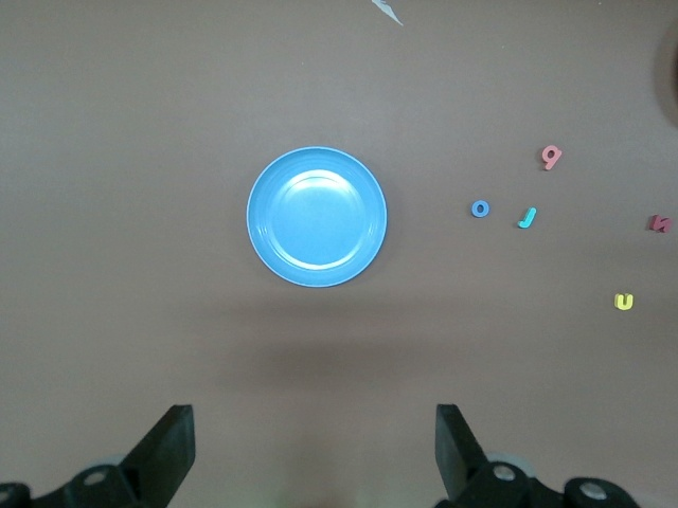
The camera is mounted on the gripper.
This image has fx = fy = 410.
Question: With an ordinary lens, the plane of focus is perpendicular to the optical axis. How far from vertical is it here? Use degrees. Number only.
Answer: 83

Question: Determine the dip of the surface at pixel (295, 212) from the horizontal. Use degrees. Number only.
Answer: 2

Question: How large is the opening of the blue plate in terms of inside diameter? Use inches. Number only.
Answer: 7.2

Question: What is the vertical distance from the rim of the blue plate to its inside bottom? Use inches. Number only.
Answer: 0.7

